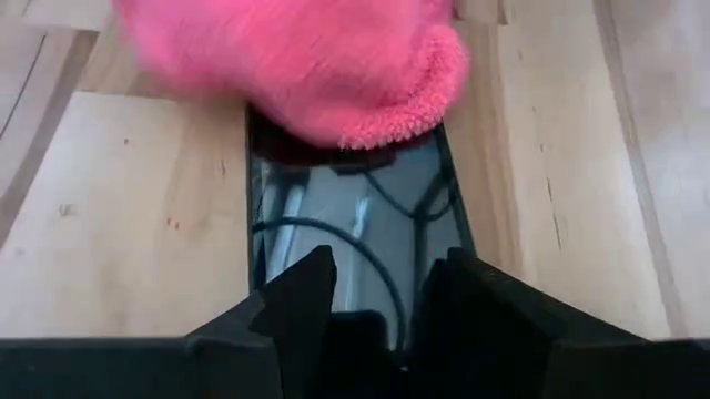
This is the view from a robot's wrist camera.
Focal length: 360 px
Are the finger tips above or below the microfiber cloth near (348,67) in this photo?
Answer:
Below.
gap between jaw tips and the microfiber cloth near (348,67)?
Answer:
64 millimetres.
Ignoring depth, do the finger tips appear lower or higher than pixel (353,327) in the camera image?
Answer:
Higher.
